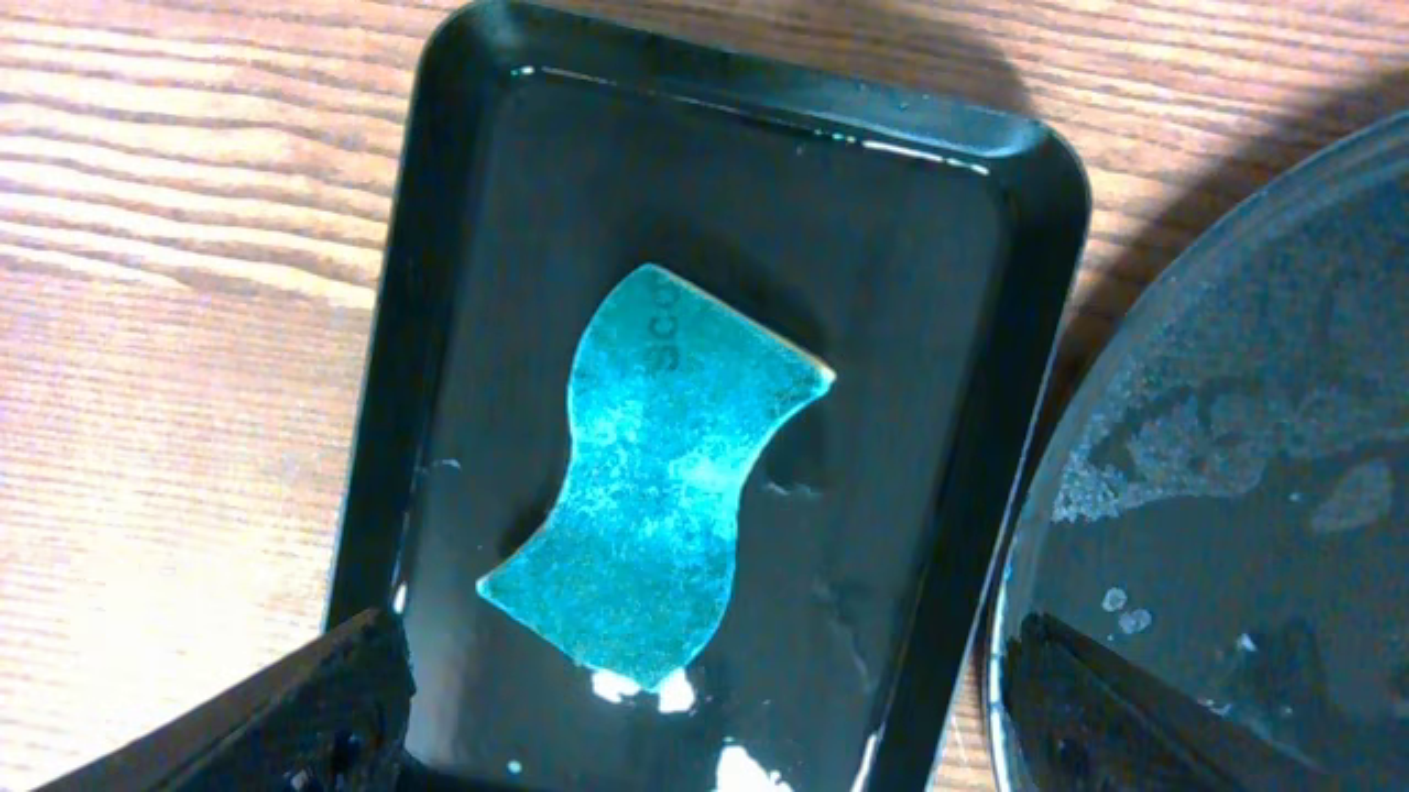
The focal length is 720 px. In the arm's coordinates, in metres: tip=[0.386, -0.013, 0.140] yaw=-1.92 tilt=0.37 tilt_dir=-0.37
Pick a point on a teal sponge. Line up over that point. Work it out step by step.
Teal sponge: at (657, 471)
Going straight down, the gripper lands at: (703, 478)
Gap right in the image: about -0.014 m
Gap up in the image: about 0.001 m
Image right, in the arm's axes = (cos(yaw), sin(yaw)) = (cos(-1.92), sin(-1.92)) = (-0.342, -0.940)
Image up, in the arm's axes = (-sin(yaw), cos(yaw)) = (0.940, -0.342)
Move = gap right * image right + gap up * image up = -0.014 * (-0.342, -0.940) + 0.001 * (0.940, -0.342) = (0.006, 0.013) m
New position = tip + move = (0.386, -0.013) + (0.006, 0.013) = (0.392, 0.000) m
Length of the move = sqrt(0.006^2 + 0.013^2) = 0.014 m
Lined up to begin with (within 0.02 m)? 0.014 < 0.02, so yes
